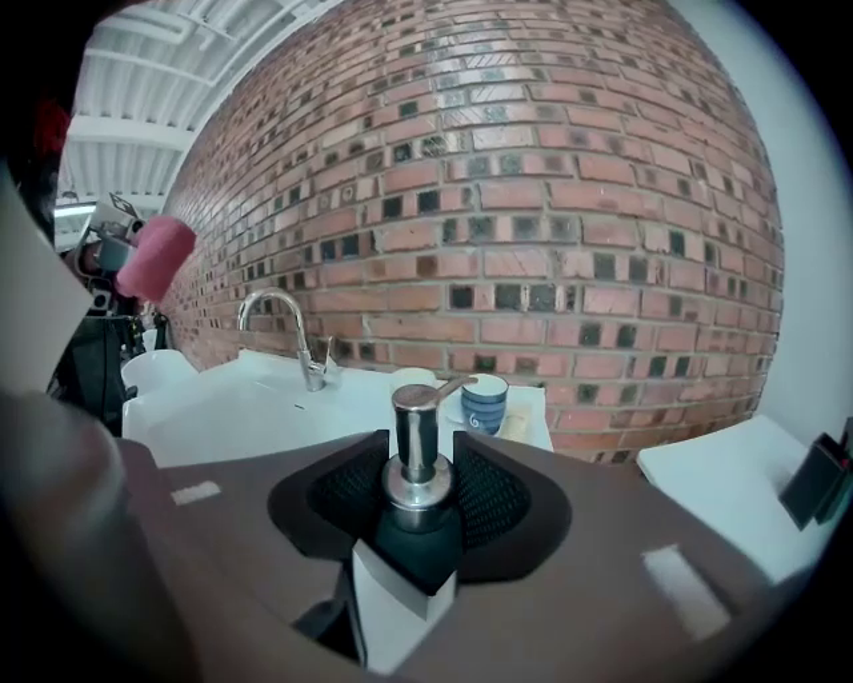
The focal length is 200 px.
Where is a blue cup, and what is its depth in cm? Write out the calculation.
Pixel: (484, 402)
Edge pixels: (461, 399), (504, 408)
Apparent size = sqrt((504 - 461)**2 + (408 - 399)**2) = 44 px
Real size ~ 6.9 cm
Depth = focal length * real size / apparent size = 200 * 6.9 / 44 = 31.4 cm
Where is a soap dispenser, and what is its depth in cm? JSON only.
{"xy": [416, 459], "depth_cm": 7.8}
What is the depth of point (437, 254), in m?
0.36
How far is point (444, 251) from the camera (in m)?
0.36
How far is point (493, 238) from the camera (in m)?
0.33
